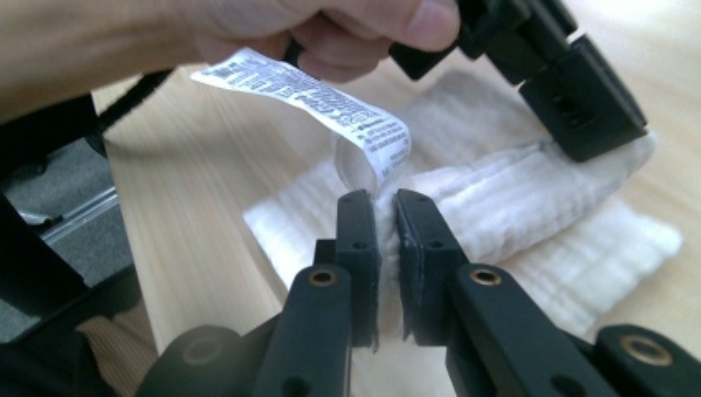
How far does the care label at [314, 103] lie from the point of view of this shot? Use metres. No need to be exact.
0.12 metres

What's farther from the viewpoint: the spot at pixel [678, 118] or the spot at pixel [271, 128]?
The spot at pixel [271, 128]

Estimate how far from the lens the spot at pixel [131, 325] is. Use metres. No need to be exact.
0.28 metres

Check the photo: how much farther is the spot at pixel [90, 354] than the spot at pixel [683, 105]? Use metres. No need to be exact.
0.07 metres

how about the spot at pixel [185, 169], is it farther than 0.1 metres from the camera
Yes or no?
Yes

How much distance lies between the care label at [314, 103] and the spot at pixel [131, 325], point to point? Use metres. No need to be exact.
0.26 metres

